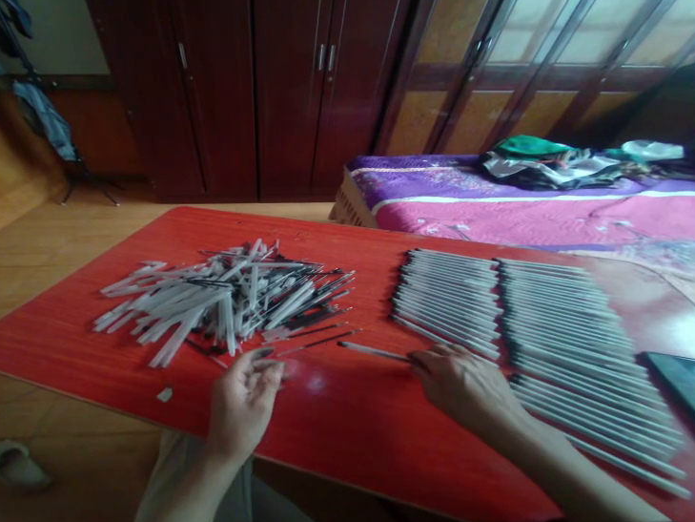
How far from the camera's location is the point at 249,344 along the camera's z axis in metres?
0.374

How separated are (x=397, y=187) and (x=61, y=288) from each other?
1.263 metres

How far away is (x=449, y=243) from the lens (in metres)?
0.674

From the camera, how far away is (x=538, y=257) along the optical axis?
0.671 metres

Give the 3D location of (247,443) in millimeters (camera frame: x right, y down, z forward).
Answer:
(-85, 206, 241)

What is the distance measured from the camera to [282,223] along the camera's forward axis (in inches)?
25.97

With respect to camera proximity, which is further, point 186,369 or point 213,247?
point 213,247

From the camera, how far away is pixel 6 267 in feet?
3.815

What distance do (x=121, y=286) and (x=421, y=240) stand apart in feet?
1.909

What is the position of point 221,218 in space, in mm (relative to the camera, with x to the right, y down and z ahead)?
(-291, -132, 646)

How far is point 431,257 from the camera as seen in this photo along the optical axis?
0.602m

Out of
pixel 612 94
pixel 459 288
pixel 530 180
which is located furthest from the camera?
pixel 612 94

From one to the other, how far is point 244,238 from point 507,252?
51.7 centimetres

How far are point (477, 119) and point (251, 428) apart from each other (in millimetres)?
2279

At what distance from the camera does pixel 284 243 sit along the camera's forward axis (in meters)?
0.588

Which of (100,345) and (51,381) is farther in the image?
(100,345)

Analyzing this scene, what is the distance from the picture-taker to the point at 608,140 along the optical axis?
2.256m

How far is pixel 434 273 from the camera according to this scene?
56.2 cm

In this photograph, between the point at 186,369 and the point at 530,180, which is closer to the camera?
the point at 186,369

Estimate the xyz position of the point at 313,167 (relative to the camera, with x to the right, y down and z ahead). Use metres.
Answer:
(-0.235, -0.818, 1.973)

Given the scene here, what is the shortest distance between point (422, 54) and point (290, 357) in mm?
1959

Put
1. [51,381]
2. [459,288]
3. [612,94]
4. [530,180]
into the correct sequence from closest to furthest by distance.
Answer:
[51,381], [459,288], [530,180], [612,94]

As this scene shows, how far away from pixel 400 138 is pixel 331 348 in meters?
1.946
